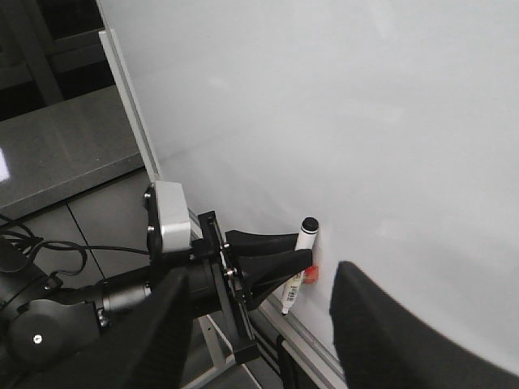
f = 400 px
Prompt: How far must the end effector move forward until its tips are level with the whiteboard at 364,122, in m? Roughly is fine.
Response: 0.16 m

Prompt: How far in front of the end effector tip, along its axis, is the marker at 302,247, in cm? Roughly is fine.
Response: 21 cm

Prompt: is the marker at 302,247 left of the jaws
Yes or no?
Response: no

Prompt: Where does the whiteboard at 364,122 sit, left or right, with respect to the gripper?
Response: right

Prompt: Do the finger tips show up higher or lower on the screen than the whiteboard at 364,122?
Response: lower

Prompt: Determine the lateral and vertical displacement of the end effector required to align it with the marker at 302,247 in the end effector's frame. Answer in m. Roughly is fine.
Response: right by 0.04 m; down by 0.11 m

